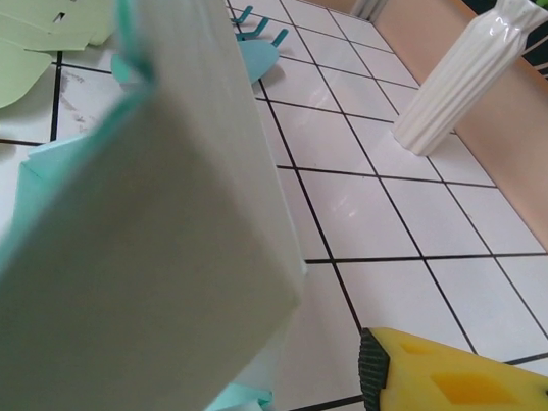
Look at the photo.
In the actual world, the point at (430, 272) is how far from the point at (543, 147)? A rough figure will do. 28 centimetres
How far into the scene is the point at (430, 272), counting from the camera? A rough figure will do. 36 centimetres
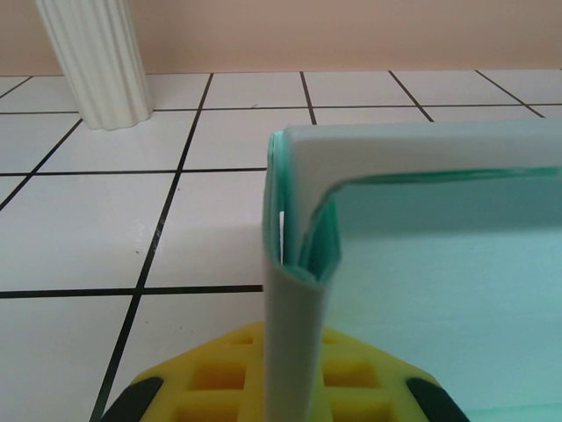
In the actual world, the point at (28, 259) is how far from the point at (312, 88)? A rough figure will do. 28 centimetres
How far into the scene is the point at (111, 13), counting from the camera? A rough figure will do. 24 centimetres
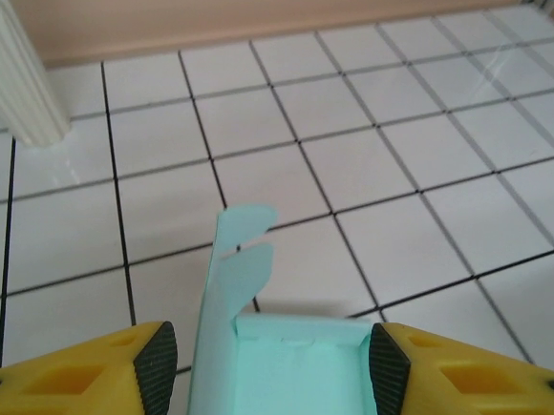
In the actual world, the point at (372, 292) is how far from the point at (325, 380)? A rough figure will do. 9 centimetres
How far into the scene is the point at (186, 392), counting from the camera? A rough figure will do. 28 centimetres
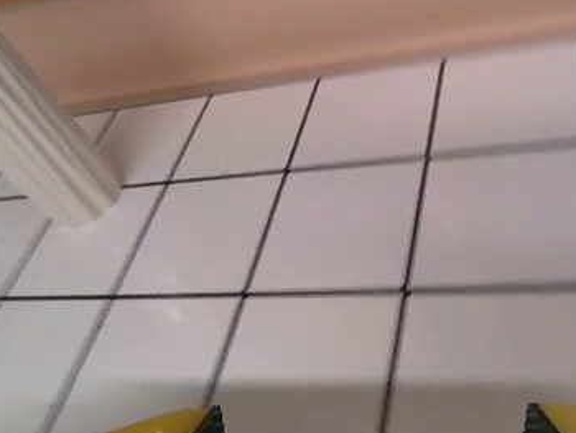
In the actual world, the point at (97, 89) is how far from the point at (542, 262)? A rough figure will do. 46 centimetres
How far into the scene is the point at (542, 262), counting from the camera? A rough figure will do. 32 centimetres
